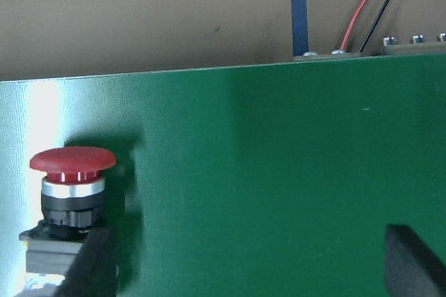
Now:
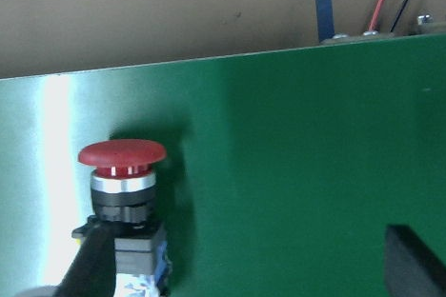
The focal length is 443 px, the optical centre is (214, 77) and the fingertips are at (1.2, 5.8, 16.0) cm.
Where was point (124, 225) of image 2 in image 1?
[70, 229]
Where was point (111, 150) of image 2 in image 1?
[62, 157]
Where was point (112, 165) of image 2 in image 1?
[62, 171]
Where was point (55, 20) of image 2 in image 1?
[40, 26]
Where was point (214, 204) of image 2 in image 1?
[166, 211]
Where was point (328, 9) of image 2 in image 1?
[303, 26]
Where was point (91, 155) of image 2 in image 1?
[42, 161]
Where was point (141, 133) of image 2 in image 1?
[95, 141]
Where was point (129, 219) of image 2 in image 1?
[74, 223]
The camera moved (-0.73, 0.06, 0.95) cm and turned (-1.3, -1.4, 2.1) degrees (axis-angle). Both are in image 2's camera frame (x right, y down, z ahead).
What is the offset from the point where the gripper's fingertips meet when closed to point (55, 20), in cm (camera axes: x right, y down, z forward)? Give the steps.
Same point in image 1: (40, 26)
Lens distortion: small
Without the rotation = (40, 26) rotated by (1.3, 1.4, -2.1) degrees = (50, 22)
Shift in x = 50 − 55 = -5 px, too small to triangulate
Depth ≈ 29.9 cm
Right of the camera = (x − centre x) × depth ÷ focal length = (55 − 214) × 29.9 ÷ 443 = -10.7 cm
Down from the camera = (y − centre y) × depth ÷ focal length = (20 − 77) × 29.9 ÷ 443 = -3.8 cm
Offset = (right, down, depth) − fingertips = (-10.7, -3.8, 29.9) − (1.2, 5.8, 16.0) = (-11.9, -9.6, 13.9) cm
If I closed now, would that point be between the fingertips? no
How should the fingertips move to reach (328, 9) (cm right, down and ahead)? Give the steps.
Same point in image 1: (303, 26)
Lens distortion: small, but the point shifts too little to triangulate reliably
Depth ≈ 28.4 cm
Right of the camera = (x − centre x) × depth ÷ focal length = (328 − 214) × 28.4 ÷ 443 = 7.3 cm
Down from the camera = (y − centre y) × depth ÷ focal length = (9 − 77) × 28.4 ÷ 443 = -4.4 cm
Offset = (right, down, depth) − fingertips = (7.3, -4.4, 28.4) − (1.2, 5.8, 16.0) = (6.1, -10.2, 12.4) cm
If I closed now, would that point be between the fingertips? no
